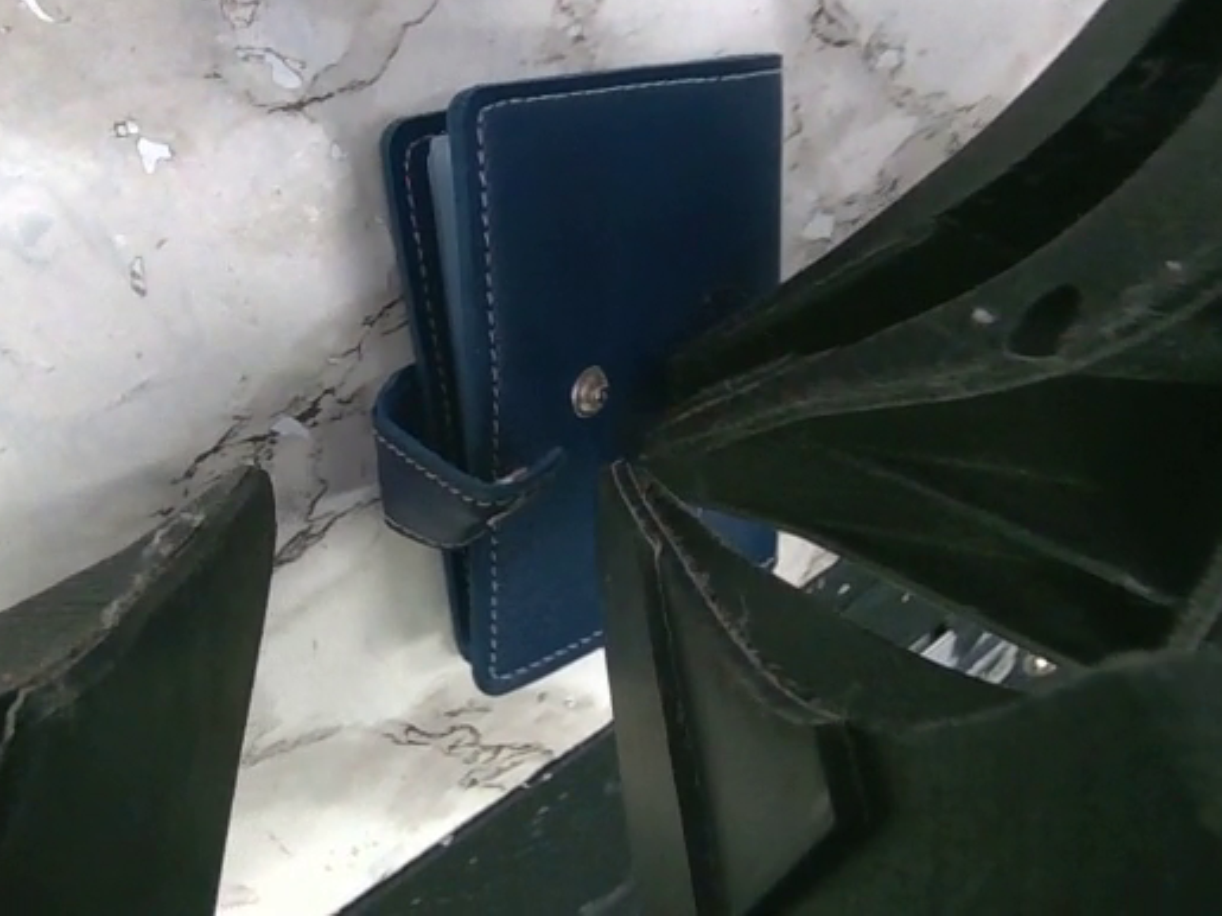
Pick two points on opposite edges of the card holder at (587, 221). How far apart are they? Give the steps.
Actual size ≈ 10.1 cm
Edge pixels: (576, 77), (576, 658)
Size in pixels = 658 - 77 = 581 px
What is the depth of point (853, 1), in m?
0.205
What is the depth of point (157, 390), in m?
0.158
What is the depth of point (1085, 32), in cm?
12.7
